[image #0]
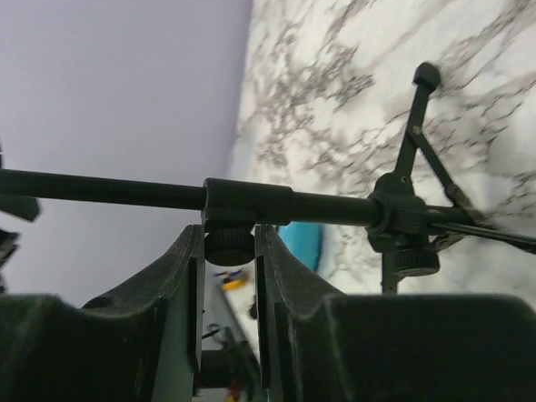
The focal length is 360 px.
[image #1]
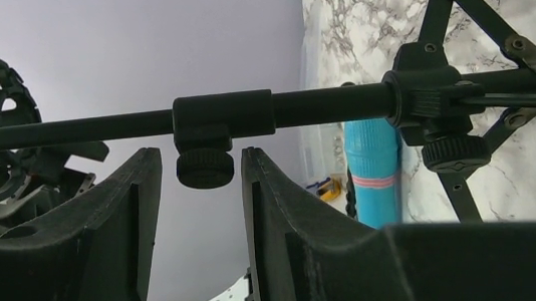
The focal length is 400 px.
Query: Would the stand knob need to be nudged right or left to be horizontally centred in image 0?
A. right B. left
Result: B. left
